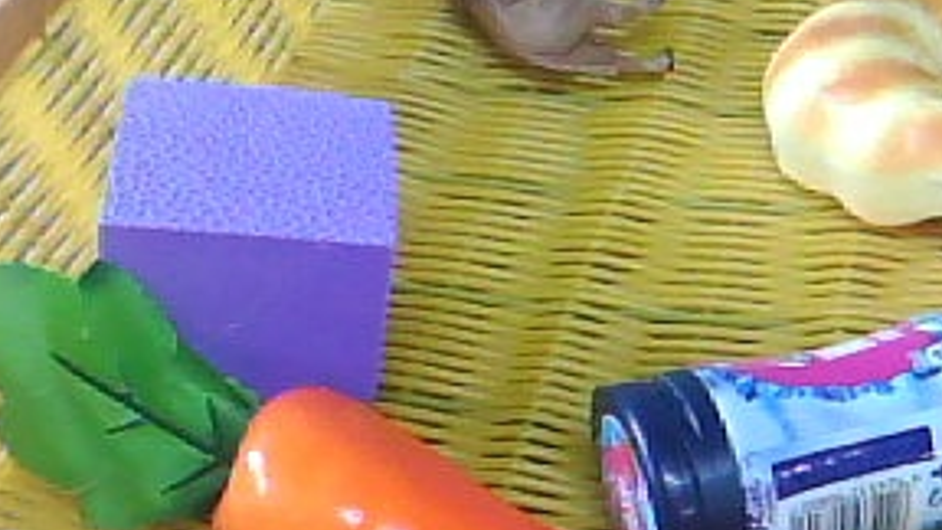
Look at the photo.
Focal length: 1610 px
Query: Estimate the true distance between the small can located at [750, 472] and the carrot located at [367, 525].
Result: 75 mm
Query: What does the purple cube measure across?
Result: 59 mm
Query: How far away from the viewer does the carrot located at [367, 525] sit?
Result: 311 mm
